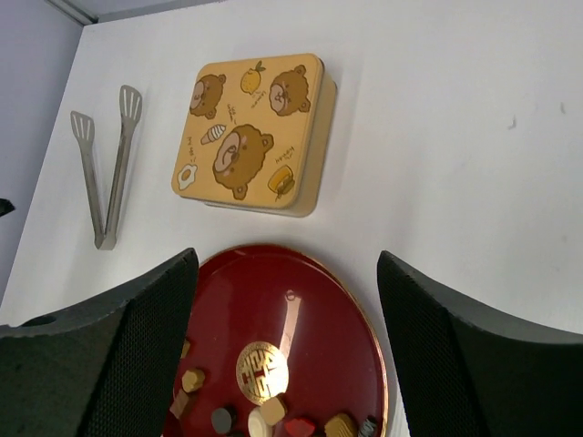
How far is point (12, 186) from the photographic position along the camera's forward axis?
0.695m

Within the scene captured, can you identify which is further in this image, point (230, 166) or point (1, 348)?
point (230, 166)

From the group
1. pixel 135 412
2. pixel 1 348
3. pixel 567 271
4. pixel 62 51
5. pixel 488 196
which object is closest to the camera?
pixel 1 348

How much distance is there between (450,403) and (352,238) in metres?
0.323

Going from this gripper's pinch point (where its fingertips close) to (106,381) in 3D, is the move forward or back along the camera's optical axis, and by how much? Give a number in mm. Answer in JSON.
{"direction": "back", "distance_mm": 72}

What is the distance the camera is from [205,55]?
1.851 ft

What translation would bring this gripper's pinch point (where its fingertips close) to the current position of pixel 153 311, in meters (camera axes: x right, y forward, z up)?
(-0.037, -0.047, -0.009)

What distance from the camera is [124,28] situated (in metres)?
0.680

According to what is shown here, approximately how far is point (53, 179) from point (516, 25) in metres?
0.780

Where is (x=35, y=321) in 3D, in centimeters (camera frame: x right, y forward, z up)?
(-5.8, 7.9, -2.3)

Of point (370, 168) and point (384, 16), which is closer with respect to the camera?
point (370, 168)

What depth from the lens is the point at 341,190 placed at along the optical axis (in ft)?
1.375

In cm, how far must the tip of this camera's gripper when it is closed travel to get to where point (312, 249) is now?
27.4

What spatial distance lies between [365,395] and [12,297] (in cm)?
68.7

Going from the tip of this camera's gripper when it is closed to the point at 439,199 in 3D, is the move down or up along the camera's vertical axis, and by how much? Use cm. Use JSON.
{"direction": "up", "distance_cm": 3.7}

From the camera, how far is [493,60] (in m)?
0.371

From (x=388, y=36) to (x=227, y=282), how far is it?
365mm

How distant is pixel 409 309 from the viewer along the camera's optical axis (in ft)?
0.359

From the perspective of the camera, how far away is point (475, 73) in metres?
0.376

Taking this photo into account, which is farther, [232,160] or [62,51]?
[62,51]

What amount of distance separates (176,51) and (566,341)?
66.3 centimetres

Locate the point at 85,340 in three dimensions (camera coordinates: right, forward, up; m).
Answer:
(-0.041, 0.069, -0.024)

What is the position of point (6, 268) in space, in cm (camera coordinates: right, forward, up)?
(-57.0, 70.2, -10.0)

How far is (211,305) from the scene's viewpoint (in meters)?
0.466

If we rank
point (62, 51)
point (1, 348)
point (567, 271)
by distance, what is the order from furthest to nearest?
point (62, 51) > point (567, 271) > point (1, 348)

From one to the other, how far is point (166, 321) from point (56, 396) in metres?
0.050

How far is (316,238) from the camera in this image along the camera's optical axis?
1.383 ft
